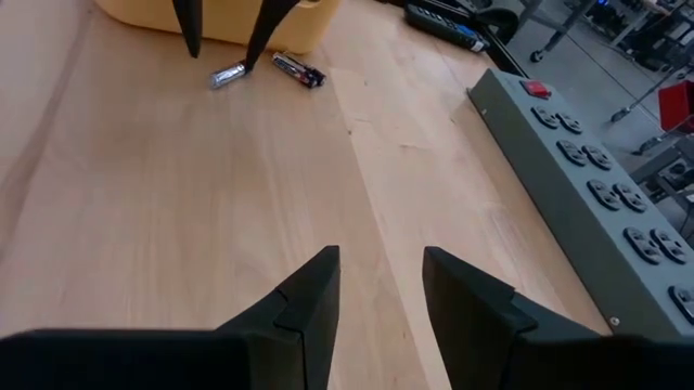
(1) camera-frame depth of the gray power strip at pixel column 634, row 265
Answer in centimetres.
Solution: 25.5 cm
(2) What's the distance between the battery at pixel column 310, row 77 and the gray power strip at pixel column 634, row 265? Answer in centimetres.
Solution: 29.1 cm
